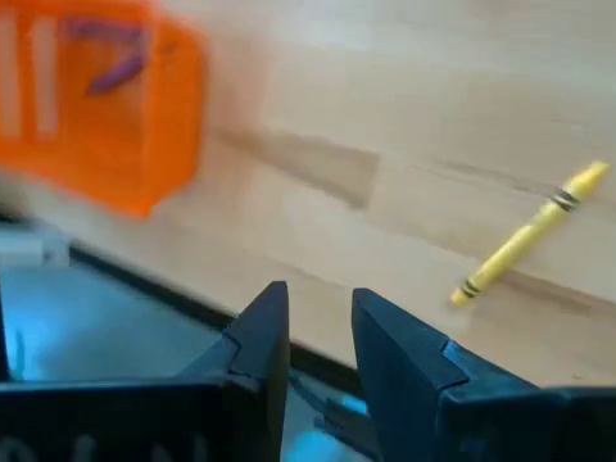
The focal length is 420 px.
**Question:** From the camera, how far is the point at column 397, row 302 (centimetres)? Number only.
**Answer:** 24.1

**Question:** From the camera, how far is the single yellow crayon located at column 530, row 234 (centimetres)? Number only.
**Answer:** 20.3

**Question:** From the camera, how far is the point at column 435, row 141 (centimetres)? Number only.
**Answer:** 20.9

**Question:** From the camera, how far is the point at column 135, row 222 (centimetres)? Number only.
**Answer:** 30.8

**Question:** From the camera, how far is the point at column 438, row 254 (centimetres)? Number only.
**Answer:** 22.4

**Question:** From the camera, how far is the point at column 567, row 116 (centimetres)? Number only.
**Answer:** 18.5

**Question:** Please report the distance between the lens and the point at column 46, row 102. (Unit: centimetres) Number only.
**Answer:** 29.1

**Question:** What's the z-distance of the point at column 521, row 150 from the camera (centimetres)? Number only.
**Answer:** 19.6

